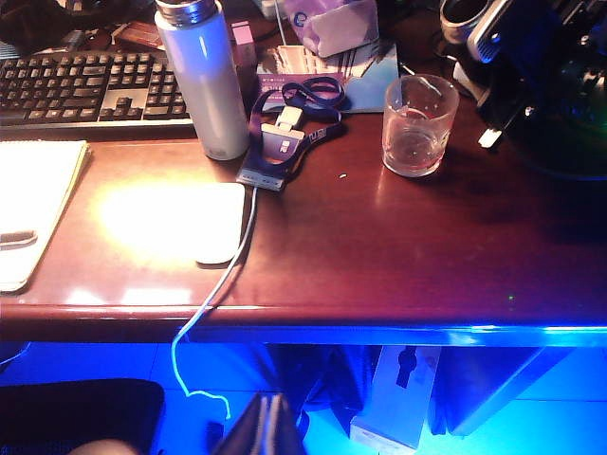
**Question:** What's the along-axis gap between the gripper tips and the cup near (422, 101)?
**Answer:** roughly 429 millimetres

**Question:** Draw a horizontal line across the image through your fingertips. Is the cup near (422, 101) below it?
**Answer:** no

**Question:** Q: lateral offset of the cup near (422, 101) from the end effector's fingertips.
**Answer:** 129 millimetres right

